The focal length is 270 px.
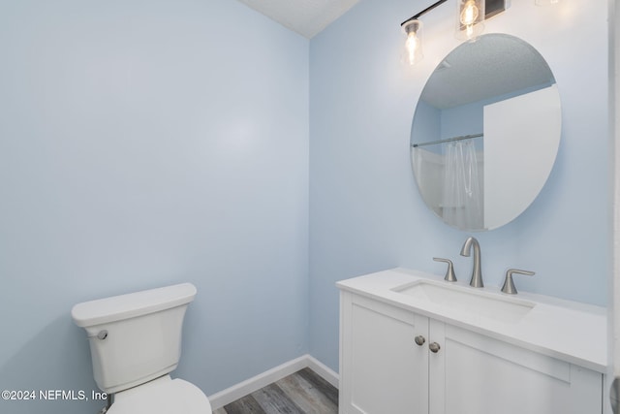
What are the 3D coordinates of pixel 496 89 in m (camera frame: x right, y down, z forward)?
(0.81, -0.51, 1.18)

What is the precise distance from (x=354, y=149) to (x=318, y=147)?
1.20ft

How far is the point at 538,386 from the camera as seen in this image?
2.39 ft

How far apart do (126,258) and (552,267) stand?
189cm

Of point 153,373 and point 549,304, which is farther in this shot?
point 153,373

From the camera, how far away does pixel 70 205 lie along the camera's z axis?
4.15 feet

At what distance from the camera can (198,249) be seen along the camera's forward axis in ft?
5.33

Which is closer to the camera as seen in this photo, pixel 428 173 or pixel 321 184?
pixel 428 173

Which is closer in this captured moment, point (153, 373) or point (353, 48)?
point (153, 373)

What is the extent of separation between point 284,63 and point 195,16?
0.64 m

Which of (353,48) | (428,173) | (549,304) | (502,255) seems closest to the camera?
(549,304)

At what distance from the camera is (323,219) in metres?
2.04

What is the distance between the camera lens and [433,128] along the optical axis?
141cm

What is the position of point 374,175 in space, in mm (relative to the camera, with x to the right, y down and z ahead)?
(399, -198, 1687)

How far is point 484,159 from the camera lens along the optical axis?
1.21 metres

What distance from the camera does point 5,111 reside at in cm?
113

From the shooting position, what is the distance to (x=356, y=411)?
1.23 metres

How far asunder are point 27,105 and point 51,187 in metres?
0.36

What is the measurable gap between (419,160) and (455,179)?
214 millimetres

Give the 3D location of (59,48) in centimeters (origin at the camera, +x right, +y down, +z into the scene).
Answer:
(-114, -72, 124)

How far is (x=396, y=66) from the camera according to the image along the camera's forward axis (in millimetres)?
1547

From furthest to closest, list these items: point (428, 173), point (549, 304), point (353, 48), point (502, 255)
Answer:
point (353, 48)
point (428, 173)
point (502, 255)
point (549, 304)

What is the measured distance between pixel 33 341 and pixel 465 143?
2.13m
